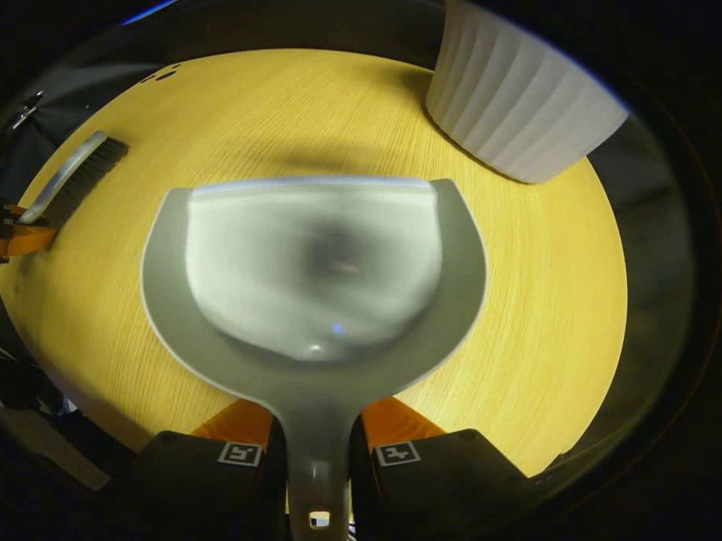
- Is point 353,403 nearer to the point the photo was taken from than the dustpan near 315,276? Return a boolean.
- true
